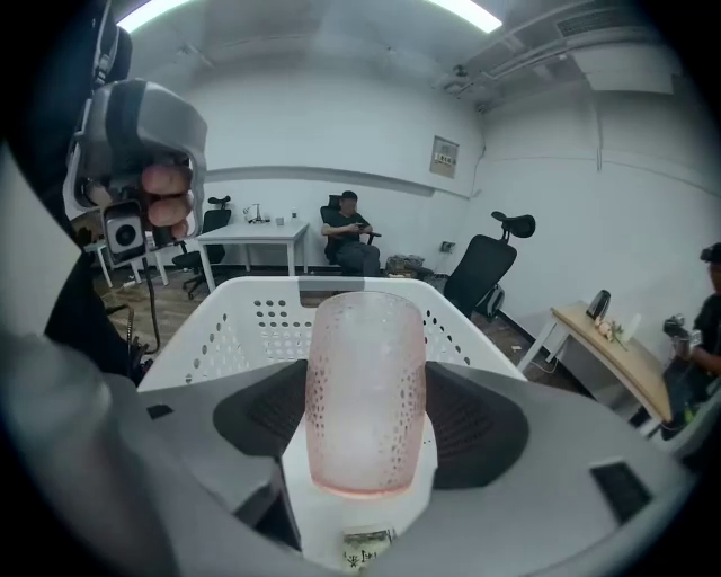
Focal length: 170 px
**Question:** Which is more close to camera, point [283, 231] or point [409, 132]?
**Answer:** point [283, 231]

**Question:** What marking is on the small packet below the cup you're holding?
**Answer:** Dark written characters

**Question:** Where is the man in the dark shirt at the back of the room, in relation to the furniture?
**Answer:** He is sitting on a black office chair next to a white desk.

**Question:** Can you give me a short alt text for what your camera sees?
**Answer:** A gripper holds a translucent pink cup over a laundry-style basket in a white-walled office.

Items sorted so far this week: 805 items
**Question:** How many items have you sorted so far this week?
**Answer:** 805 items

